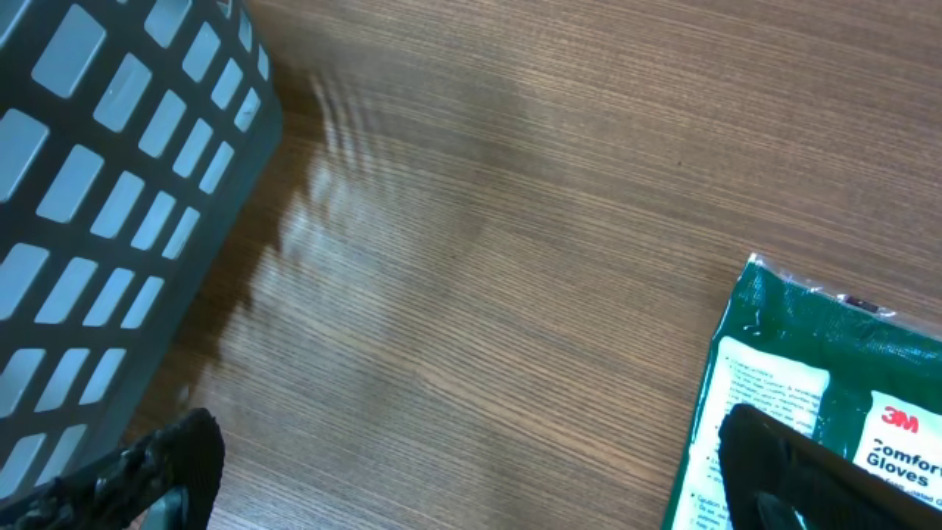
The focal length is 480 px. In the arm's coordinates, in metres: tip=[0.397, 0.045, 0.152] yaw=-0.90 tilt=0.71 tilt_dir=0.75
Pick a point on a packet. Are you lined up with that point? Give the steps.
Packet: pixel (819, 358)
Going straight down, the gripper lands at: (491, 406)
Error right in the image ≈ 0.163 m
Error up in the image ≈ 0.025 m
Image right, in the arm's axes = (cos(yaw), sin(yaw)) = (cos(-0.90), sin(-0.90)) = (0.622, -0.783)
Image up, in the arm's axes = (-sin(yaw), cos(yaw)) = (0.783, 0.622)
Move = error right · image right + error up · image up = 0.163 · (0.622, -0.783) + 0.025 · (0.783, 0.622) = (0.121, -0.112) m
Target = tip + move = (0.397, 0.045) + (0.121, -0.112) = (0.518, -0.067) m
Length of the move = √(0.121² + (-0.112)²) = 0.165 m
Lined up (within 0.02 m)? 0.165 ≥ 0.02, so no
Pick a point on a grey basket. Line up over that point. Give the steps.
Grey basket: pixel (142, 111)
Going straight down, the gripper lands at: (491, 406)
Error right in the image ≈ -0.130 m
Error up in the image ≈ 0.110 m
Image right, in the arm's axes = (cos(yaw), sin(yaw)) = (cos(-0.90), sin(-0.90)) = (0.622, -0.783)
Image up, in the arm's axes = (-sin(yaw), cos(yaw)) = (0.783, 0.622)
Move = error right · image right + error up · image up = -0.130 · (0.622, -0.783) + 0.110 · (0.783, 0.622) = (0.005, 0.170) m
Target = tip + move = (0.397, 0.045) + (0.005, 0.170) = (0.402, 0.215) m
Length of the move = √(0.005² + 0.170²) = 0.170 m
Already lined up (within 0.02 m)? 0.170 ≥ 0.02, so no
